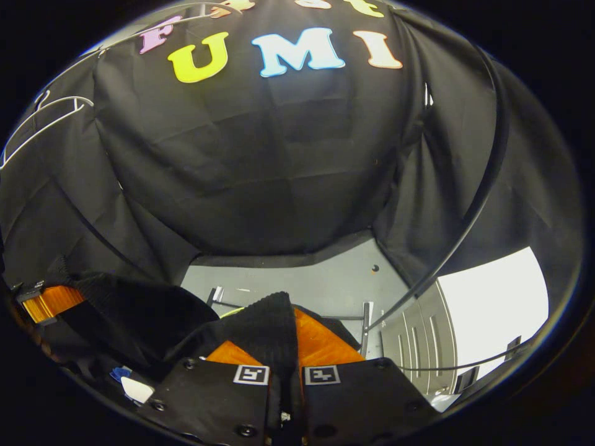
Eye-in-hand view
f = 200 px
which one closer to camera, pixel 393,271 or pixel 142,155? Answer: pixel 142,155
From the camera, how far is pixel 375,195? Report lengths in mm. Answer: 958
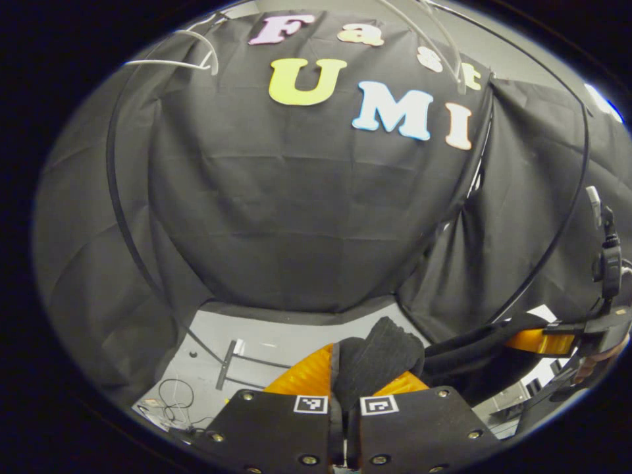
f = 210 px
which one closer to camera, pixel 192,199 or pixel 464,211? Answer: pixel 192,199
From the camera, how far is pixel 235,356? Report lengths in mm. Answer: 836
